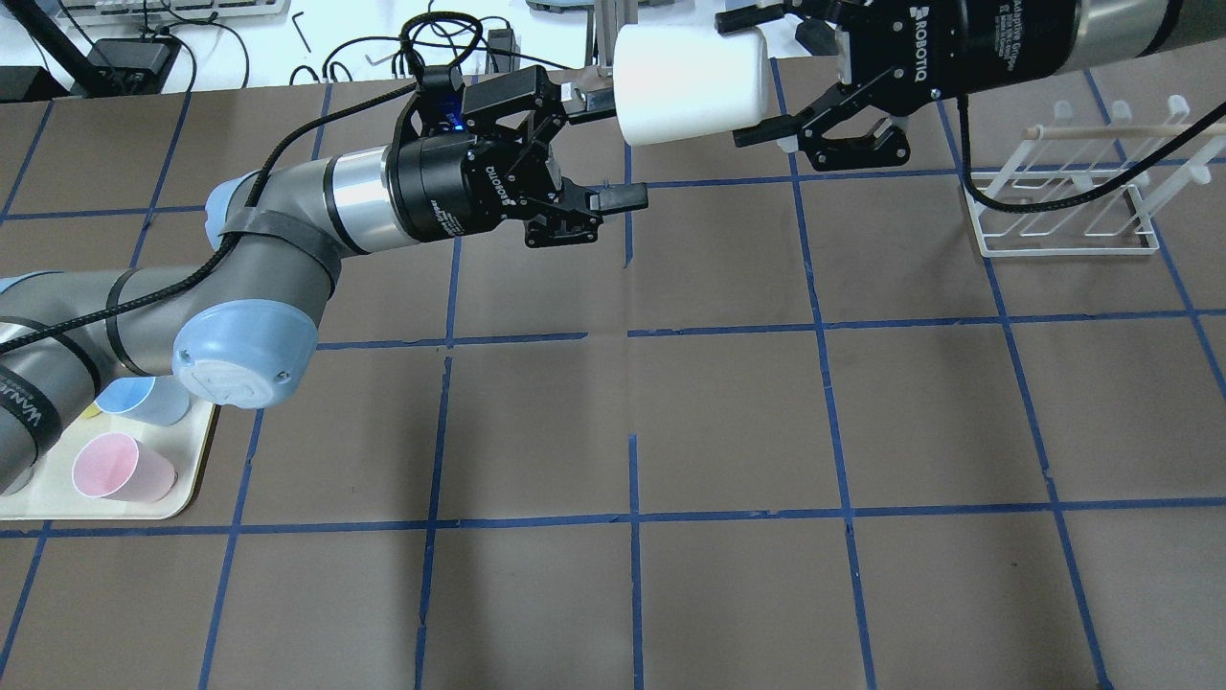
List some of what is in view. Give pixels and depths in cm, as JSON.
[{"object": "pink plastic cup", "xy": [111, 465], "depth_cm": 80.7}]
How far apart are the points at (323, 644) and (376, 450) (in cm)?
22.2
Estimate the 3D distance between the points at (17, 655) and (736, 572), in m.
0.816
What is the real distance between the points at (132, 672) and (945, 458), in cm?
96.1
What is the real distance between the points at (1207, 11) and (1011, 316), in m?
0.583
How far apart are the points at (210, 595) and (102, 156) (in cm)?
74.8
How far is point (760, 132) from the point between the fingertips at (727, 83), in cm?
3.6
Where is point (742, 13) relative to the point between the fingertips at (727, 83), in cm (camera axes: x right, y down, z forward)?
0.4, -2.9, -2.8
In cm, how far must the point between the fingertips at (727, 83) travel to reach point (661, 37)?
4.8
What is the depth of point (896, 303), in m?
0.877
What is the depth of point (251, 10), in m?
1.285
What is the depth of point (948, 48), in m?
0.368
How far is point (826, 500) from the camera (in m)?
0.783
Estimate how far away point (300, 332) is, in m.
0.441
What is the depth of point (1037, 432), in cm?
80.1
